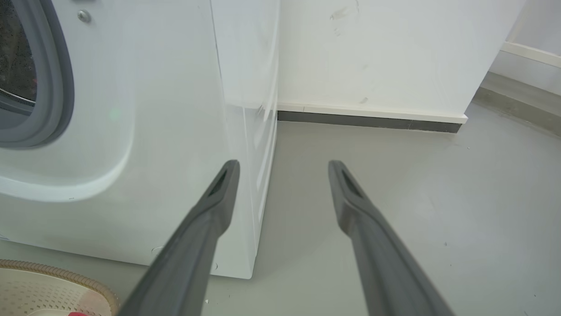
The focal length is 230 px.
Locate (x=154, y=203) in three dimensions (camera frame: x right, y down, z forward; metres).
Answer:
(-0.156, 0.056, 0.277)

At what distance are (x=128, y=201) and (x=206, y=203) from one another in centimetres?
25.8

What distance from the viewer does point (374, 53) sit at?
0.68 meters

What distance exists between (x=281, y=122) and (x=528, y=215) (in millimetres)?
775

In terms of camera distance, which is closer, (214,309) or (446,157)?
(214,309)

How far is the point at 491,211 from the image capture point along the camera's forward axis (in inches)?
23.00

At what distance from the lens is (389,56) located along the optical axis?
67.8 cm

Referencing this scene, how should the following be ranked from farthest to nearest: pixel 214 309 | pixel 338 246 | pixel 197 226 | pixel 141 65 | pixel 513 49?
pixel 513 49 > pixel 338 246 > pixel 214 309 > pixel 141 65 > pixel 197 226

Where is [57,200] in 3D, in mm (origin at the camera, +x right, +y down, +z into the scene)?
(-309, 58, 300)

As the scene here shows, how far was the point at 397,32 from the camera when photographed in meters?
0.64

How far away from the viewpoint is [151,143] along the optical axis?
8.21 inches

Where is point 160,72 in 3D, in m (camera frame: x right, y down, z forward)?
(-0.086, -0.062, 0.160)

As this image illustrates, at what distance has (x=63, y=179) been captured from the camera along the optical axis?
11.64 inches

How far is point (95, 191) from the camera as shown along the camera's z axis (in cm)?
27.6

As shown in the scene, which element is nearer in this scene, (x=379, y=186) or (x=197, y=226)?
(x=197, y=226)

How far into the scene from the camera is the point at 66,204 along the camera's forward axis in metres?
0.30

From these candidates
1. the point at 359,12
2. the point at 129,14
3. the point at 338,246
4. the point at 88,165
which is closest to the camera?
the point at 129,14

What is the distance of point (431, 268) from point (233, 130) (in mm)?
517

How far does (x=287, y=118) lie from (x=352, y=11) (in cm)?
39.4

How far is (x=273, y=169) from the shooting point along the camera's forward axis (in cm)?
68.2

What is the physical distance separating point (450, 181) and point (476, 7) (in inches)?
19.11

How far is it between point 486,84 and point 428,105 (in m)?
0.55

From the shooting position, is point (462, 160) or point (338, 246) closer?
point (338, 246)
